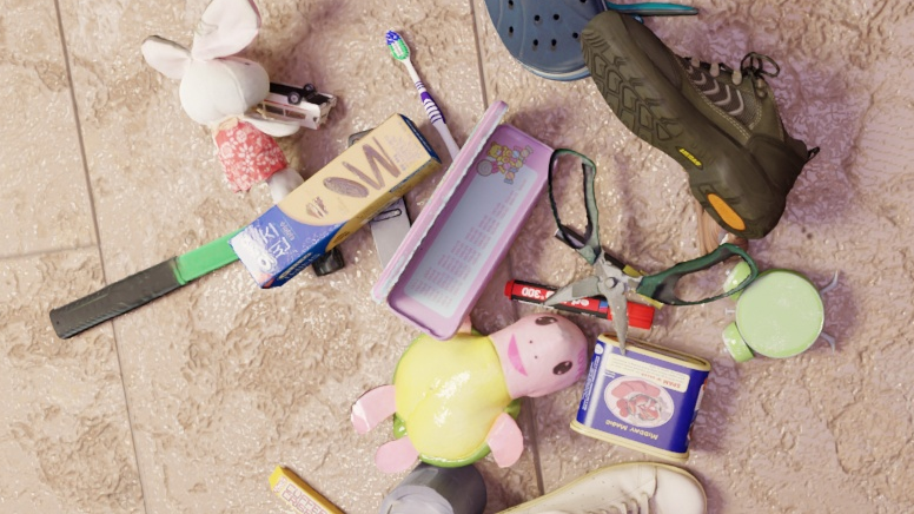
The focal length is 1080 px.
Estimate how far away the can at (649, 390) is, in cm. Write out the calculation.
Edges: (584, 381), (696, 413)
Real span parallel to the image plane ≈ 11.0 cm
Apparent span = √((696 − 584)² + (413 − 381)²) = 116 px
Distance from the camera = focal length × real span / apparent span = 1080 × 11.0 / 116 = 102.4 cm
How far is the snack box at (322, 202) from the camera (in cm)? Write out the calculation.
Edges: (247, 269), (422, 136)
Real span parallel to the image plane ≈ 20.8 cm
Apparent span = √((422 − 247)² + (269 − 136)²) = 220 px
Distance from the camera = focal length × real span / apparent span = 1080 × 20.8 / 220 = 102.1 cm
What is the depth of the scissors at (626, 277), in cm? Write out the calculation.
Edges: (550, 155), (756, 276)
Real span parallel to the image plane ≈ 21.9 cm
Apparent span = √((756 − 550)² + (276 − 155)²) = 239 px
Distance from the camera = focal length × real span / apparent span = 1080 × 21.9 / 239 = 99.0 cm
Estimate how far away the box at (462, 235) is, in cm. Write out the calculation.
Edges: (526, 133), (407, 320)
Real span parallel to the image plane ≈ 20.1 cm
Apparent span = √((526 − 407)² + (320 − 133)²) = 222 px
Distance from the camera = focal length × real span / apparent span = 1080 × 20.1 / 222 = 97.8 cm
